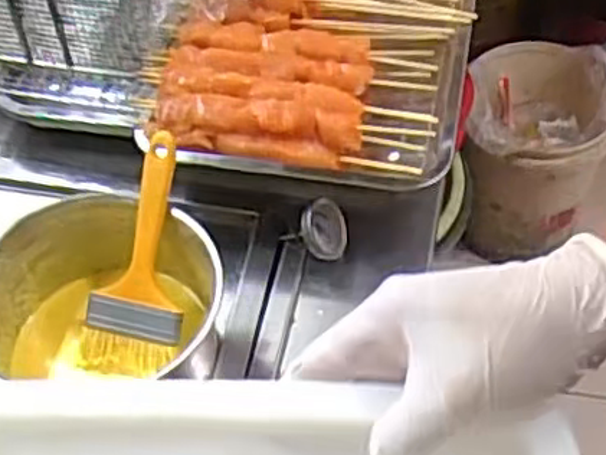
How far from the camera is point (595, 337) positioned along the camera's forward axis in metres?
0.365

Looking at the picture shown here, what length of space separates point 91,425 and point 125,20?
53.2cm

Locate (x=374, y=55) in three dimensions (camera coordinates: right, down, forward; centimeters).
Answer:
(7.0, -16.3, 83.5)

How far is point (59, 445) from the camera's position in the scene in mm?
464

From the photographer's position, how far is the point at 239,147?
0.760 meters

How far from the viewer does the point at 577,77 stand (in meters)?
1.833

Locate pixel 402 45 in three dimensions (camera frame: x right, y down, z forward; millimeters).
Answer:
(99, -178, 859)

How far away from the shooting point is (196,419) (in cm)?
42.0

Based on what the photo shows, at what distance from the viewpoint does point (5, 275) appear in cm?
70.6

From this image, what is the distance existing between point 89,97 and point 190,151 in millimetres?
175

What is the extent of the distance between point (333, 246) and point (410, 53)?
0.740ft

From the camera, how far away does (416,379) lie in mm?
370

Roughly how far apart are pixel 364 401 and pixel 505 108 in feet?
5.628

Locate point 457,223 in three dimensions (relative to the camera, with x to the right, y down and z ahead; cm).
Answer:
(28.9, -0.6, 160.3)

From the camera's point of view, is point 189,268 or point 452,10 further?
point 452,10

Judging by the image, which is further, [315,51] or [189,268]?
[315,51]

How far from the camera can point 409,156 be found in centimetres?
76.6

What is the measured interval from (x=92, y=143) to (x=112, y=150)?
21 millimetres

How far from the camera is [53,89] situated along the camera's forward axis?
884 millimetres

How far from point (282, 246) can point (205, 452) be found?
36.5 cm
